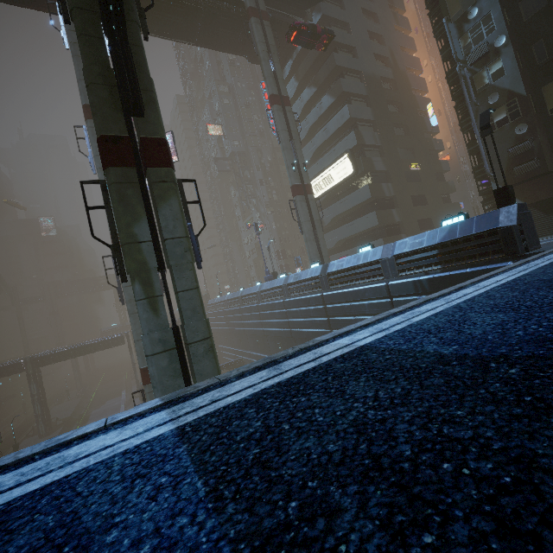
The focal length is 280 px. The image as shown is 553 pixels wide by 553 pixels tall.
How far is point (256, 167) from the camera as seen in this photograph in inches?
2196

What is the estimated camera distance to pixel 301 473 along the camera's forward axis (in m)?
1.43

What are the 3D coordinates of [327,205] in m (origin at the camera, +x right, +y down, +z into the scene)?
(6.91, -9.59, 37.19)

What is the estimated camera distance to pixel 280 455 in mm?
1628

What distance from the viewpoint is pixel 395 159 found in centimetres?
3259

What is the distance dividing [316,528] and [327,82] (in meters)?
39.8

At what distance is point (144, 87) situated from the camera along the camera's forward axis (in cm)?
980

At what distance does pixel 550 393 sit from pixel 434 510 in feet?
3.73

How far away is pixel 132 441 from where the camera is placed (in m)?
2.34

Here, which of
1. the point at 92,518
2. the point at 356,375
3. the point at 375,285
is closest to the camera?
the point at 92,518

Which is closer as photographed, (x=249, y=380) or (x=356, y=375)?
(x=356, y=375)

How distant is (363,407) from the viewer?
1955mm

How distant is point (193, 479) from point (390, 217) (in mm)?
32360

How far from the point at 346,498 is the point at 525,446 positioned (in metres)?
0.85

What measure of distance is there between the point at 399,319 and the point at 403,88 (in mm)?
42247

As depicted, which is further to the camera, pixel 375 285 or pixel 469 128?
pixel 469 128

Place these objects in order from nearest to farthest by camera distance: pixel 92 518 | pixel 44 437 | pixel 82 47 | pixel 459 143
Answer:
pixel 92 518 < pixel 82 47 < pixel 44 437 < pixel 459 143

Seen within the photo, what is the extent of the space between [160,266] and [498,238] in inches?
518

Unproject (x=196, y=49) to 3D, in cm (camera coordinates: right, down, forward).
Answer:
(-1866, -5296, 6456)

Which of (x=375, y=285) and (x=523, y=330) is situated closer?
(x=523, y=330)

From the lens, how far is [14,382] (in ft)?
225

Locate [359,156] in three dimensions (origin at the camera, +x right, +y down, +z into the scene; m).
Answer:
(9.44, -13.55, 31.31)

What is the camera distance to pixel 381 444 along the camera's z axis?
1505 mm
